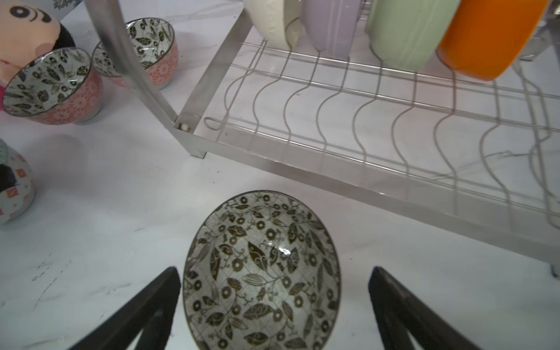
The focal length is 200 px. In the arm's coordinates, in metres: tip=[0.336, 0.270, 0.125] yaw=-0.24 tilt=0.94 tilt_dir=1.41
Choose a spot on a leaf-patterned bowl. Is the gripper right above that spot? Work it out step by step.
Leaf-patterned bowl: pixel (260, 282)
Where the gripper would land: (283, 274)
Offset right in the image: about -0.023 m
Offset up in the image: about -0.007 m
Image right, in the arm's axes = (cos(yaw), sin(yaw)) = (cos(-0.24), sin(-0.24)) = (0.971, -0.238)
Image up, in the arm's axes = (-sin(yaw), cos(yaw)) = (0.238, 0.971)
Move = offset right * image right + offset up * image up = -0.023 * (0.971, -0.238) + (-0.007) * (0.238, 0.971) = (-0.024, -0.001) m
Goal = tip + move = (0.336, 0.270) + (-0.024, -0.001) = (0.312, 0.269) m
Distance to move = sqrt((-0.024)^2 + (-0.001)^2) = 0.024 m
Lined up (within 0.02 m)? 0.024 >= 0.02, so no
